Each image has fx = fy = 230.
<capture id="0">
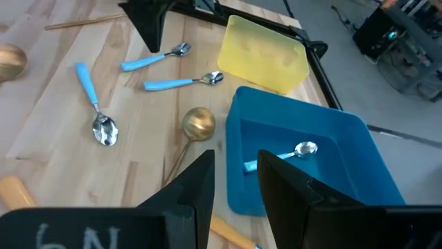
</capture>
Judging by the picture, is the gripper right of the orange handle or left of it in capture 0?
right
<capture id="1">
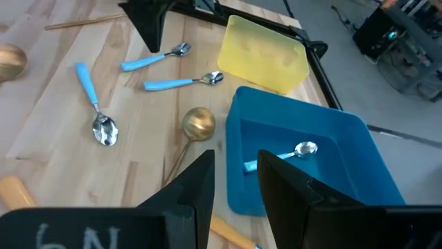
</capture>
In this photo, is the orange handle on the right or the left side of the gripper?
left
